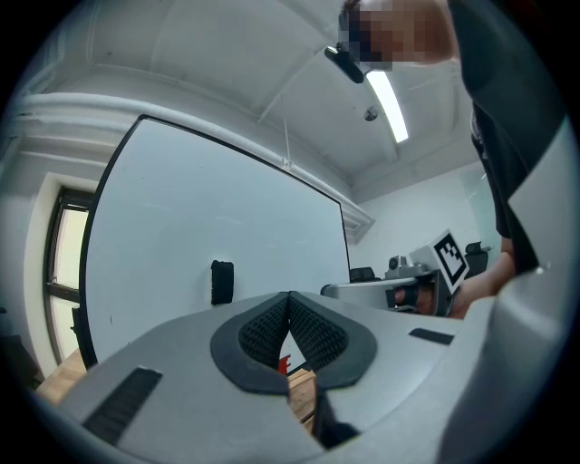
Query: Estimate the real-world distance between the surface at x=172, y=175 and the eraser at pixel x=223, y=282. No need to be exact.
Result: 33 cm
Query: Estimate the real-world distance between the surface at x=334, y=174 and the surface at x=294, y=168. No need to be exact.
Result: 253 cm
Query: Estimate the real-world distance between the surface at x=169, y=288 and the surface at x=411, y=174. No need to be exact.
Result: 420 cm
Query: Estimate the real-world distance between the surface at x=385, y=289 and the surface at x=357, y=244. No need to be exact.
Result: 347 cm
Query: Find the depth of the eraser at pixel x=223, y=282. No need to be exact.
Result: 32 cm
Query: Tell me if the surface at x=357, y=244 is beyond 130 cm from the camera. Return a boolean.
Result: true
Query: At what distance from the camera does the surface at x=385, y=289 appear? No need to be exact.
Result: 11 cm
